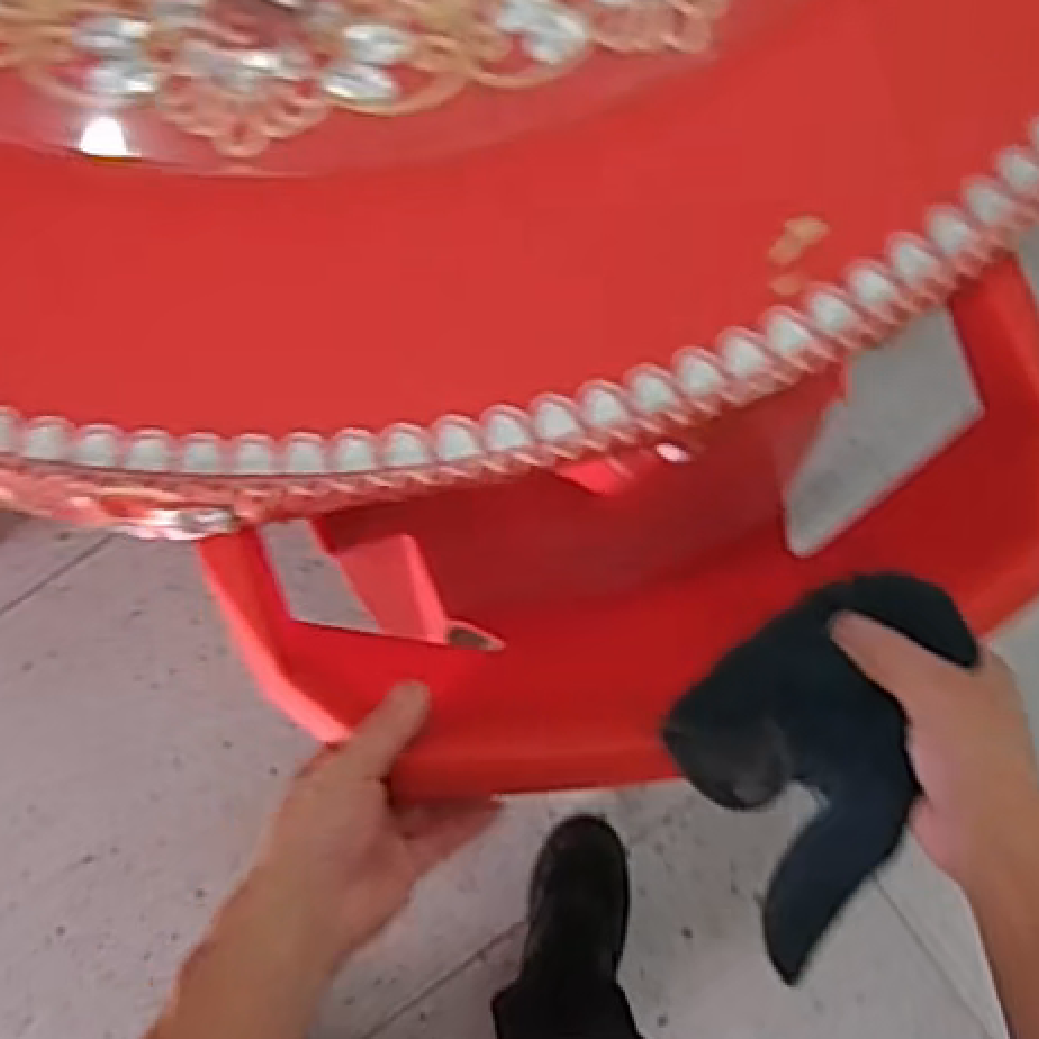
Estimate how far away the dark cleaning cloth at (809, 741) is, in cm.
63.6
